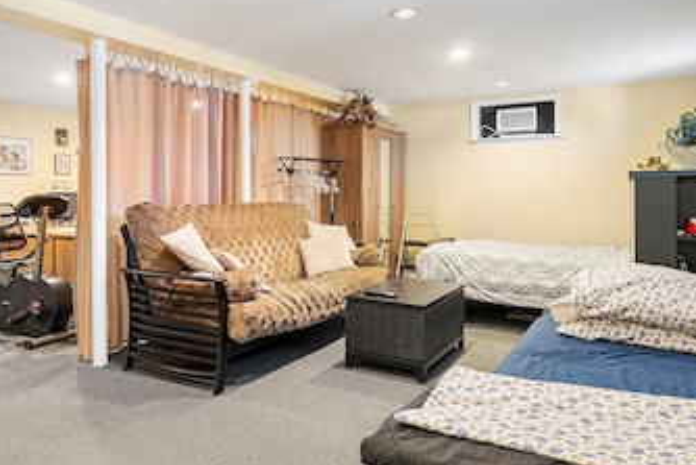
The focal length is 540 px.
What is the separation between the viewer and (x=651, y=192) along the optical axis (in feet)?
9.53

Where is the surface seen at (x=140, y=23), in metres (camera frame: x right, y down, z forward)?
(-1.54, -1.54, 3.72)

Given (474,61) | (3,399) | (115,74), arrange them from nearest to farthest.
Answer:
(3,399), (115,74), (474,61)

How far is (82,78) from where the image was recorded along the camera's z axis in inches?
145

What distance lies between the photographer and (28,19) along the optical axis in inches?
122

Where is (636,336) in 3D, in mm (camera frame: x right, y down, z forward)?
(1155, 405, 2329)

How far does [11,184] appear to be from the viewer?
6.63 metres

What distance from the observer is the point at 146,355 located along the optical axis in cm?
363

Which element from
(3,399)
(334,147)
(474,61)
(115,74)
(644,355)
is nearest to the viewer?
(644,355)

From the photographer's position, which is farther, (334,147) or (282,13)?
(334,147)

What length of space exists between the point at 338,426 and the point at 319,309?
1165mm

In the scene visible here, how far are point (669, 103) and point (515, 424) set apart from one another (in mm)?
5729

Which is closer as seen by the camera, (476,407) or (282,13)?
(476,407)

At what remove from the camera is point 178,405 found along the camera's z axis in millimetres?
3063

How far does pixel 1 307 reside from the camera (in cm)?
431

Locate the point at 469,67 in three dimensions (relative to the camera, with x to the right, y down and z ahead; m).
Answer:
(1.16, -1.62, 5.19)

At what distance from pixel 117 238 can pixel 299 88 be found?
260 cm

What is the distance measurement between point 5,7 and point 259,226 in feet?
7.90

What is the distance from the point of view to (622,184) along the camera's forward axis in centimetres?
615

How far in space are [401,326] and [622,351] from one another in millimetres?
1504

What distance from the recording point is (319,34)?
4030 mm

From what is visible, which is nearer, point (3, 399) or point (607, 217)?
point (3, 399)

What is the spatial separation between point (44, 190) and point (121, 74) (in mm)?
4082
